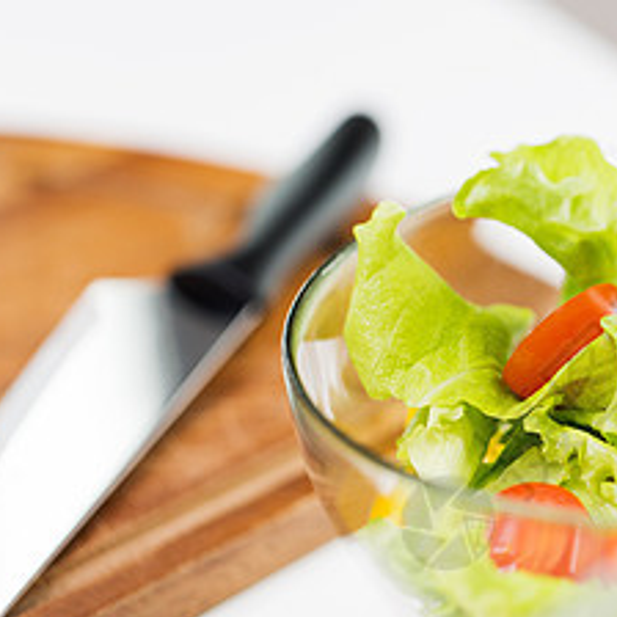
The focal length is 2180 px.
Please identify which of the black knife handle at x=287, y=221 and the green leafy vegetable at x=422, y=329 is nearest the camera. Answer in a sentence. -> It's the green leafy vegetable.
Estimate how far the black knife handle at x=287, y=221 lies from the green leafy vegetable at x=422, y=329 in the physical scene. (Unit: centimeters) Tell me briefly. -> Best guess: 27.4cm.
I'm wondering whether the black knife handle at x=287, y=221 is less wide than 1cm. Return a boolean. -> false
